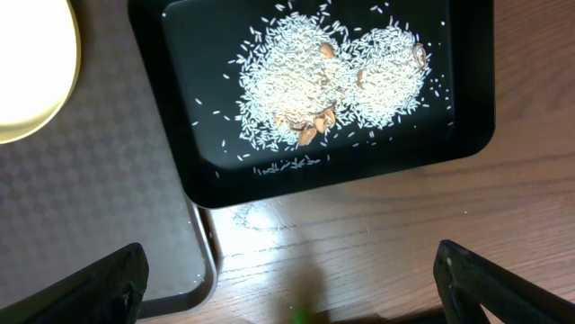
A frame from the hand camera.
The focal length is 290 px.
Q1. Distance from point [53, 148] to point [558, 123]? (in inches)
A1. 19.5 in

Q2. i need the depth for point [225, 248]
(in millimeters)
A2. 311 mm

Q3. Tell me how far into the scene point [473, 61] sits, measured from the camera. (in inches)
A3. 9.9 in

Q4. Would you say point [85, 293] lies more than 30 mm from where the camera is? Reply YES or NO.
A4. YES

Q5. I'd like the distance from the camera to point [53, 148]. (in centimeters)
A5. 27.4 cm

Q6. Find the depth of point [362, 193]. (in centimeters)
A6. 30.1 cm

